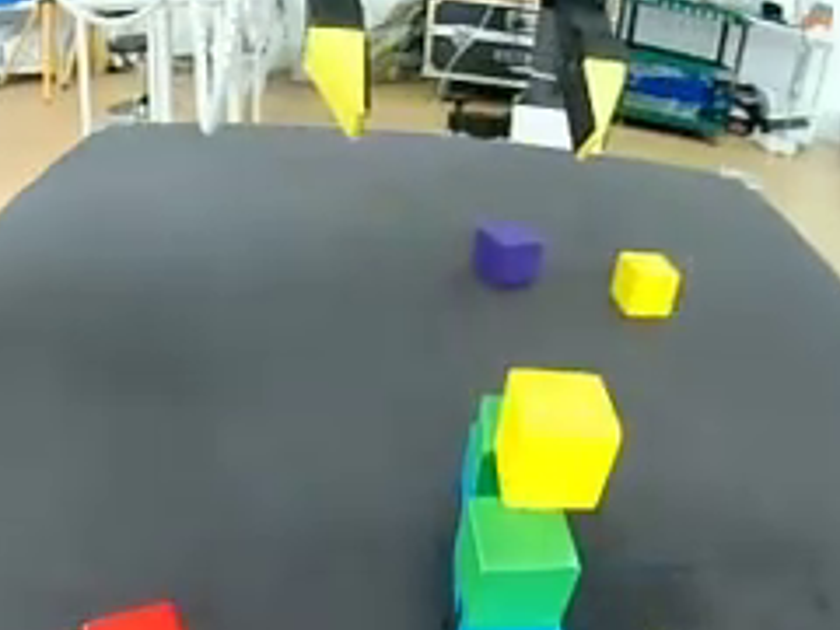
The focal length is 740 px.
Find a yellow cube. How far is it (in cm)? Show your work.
Position in the image: (561, 435)
Edge pixels: (560, 372), (560, 509)
Size in pixels = 509 - 372 = 137 px
Actual size: about 4.1 cm
Distance from the camera = focal length * actual size / size in pixels = 740 * 4.1 / 137 = 22.1 cm
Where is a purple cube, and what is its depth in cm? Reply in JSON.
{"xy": [505, 250], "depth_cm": 43.9}
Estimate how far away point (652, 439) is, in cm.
34.3
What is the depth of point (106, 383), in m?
0.35
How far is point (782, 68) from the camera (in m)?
3.73
